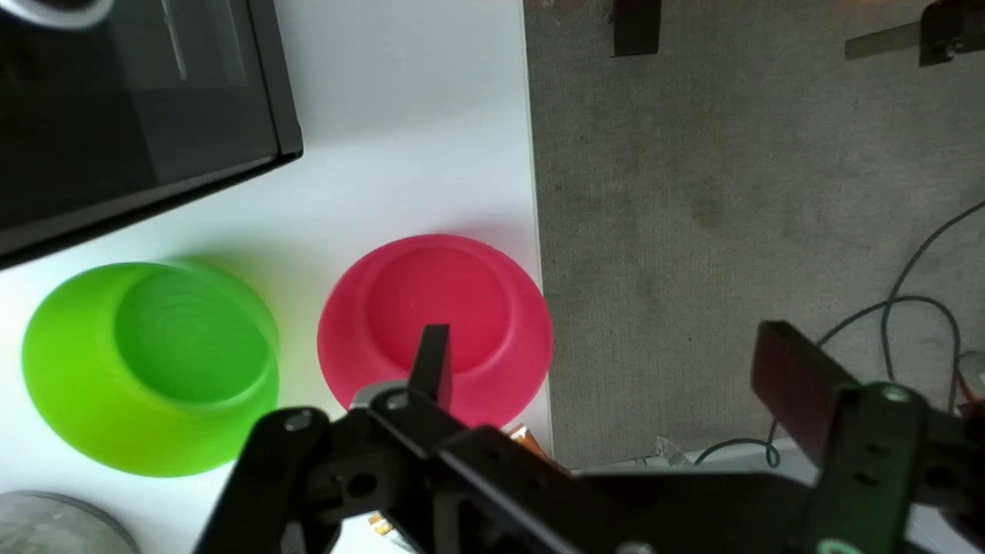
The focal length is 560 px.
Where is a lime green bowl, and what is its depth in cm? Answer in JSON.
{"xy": [155, 370], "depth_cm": 33.4}
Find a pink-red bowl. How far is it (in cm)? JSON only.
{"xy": [435, 308], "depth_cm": 32.9}
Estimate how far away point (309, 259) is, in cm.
31.4
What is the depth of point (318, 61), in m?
0.28
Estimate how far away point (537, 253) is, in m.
0.33
